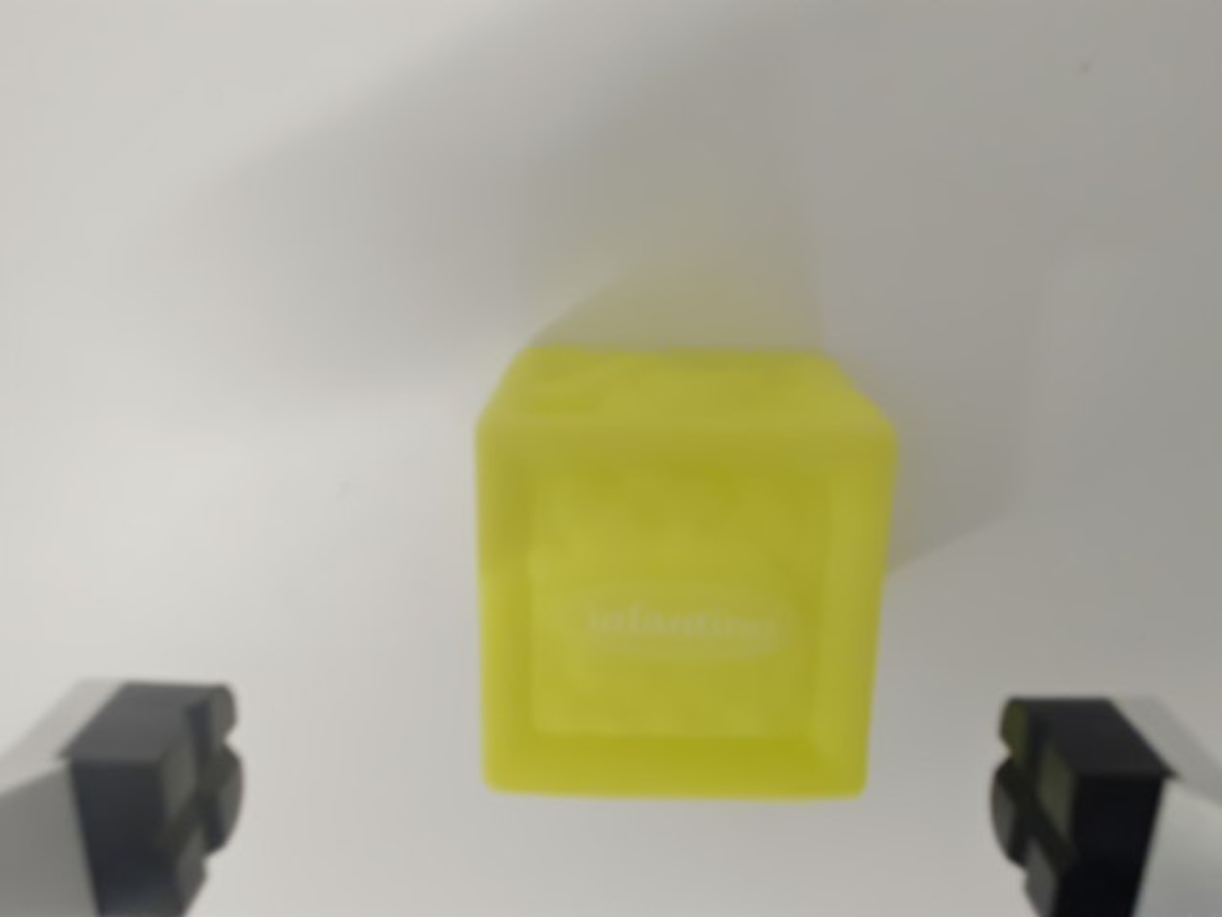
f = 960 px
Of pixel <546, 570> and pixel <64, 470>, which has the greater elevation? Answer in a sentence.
The one that's higher is pixel <546, 570>.

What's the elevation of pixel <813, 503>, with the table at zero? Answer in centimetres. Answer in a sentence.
Pixel <813, 503> is 5cm above the table.

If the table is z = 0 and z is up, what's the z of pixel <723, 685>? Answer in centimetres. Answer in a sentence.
Pixel <723, 685> is 5cm above the table.

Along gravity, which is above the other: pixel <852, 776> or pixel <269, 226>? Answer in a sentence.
The one that's higher is pixel <852, 776>.

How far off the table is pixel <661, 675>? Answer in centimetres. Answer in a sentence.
Relative to the table, the height of pixel <661, 675> is 5cm.

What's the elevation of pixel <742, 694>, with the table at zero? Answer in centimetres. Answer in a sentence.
Measured up from the table, pixel <742, 694> is at 5cm.

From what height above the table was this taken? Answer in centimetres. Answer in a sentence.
The camera is 17cm above the table.

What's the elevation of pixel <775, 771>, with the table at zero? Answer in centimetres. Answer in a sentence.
Relative to the table, the height of pixel <775, 771> is 5cm.

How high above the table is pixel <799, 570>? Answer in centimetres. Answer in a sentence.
Relative to the table, the height of pixel <799, 570> is 5cm.

